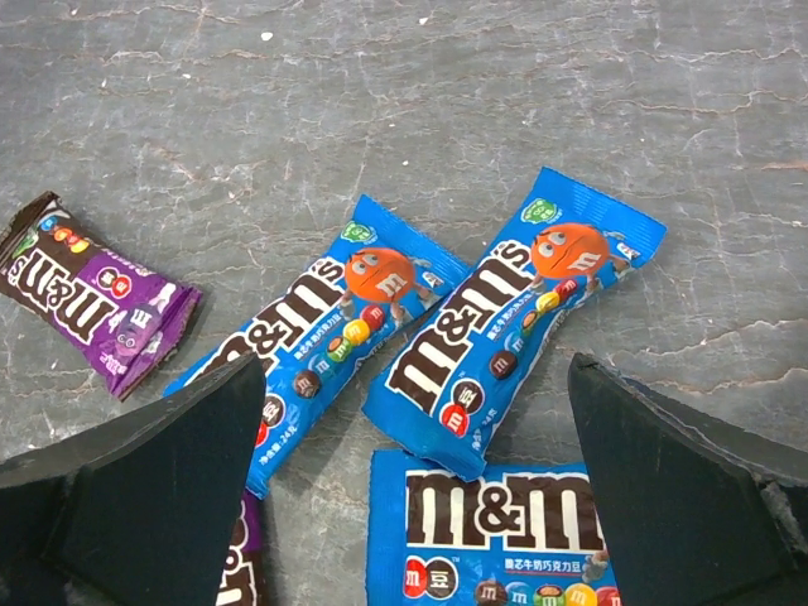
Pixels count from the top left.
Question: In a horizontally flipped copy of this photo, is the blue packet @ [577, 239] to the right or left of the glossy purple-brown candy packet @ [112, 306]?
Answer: Left.

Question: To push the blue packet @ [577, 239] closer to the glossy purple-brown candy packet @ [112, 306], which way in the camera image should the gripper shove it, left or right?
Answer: Left.

